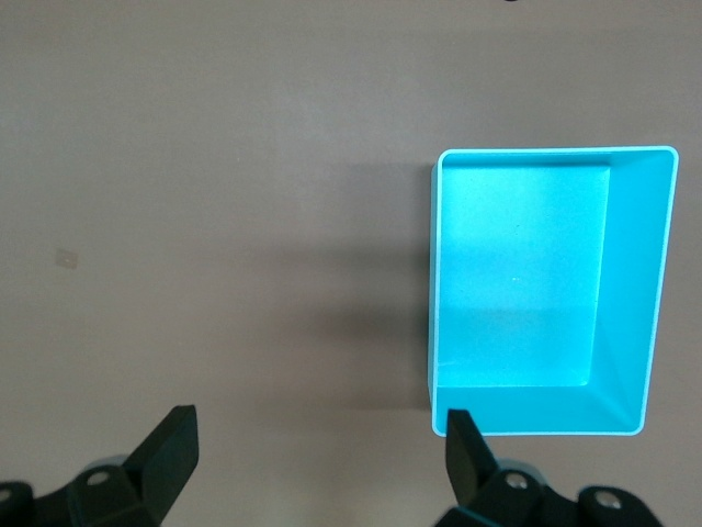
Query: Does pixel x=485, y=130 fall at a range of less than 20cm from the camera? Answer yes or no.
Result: No.
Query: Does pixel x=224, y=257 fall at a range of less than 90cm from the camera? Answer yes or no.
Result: Yes.
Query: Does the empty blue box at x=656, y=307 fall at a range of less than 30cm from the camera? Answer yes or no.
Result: No.
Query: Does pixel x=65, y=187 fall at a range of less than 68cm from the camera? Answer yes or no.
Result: Yes.
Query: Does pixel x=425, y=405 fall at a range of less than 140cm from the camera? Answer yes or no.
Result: Yes.
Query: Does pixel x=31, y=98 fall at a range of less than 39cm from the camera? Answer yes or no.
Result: No.
